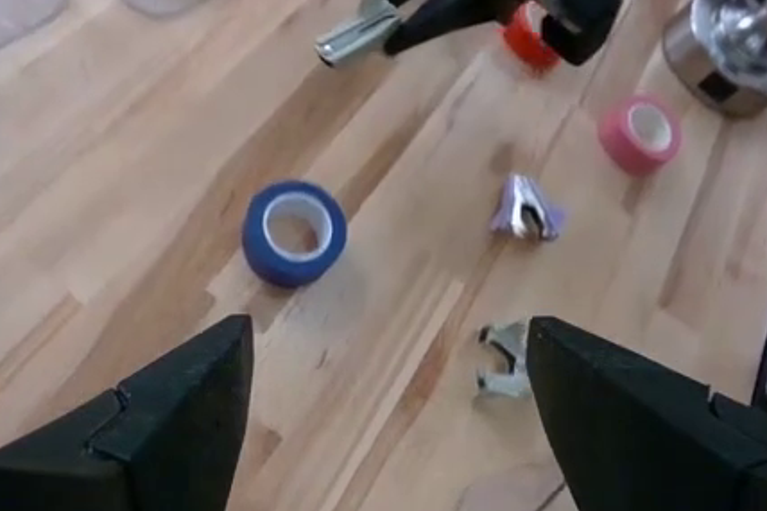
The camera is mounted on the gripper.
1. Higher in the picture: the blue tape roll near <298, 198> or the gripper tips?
The blue tape roll near <298, 198>
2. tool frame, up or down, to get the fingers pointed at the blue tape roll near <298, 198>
Down
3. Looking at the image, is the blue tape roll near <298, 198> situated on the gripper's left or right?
Left
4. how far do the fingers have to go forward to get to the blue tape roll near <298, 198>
245 mm
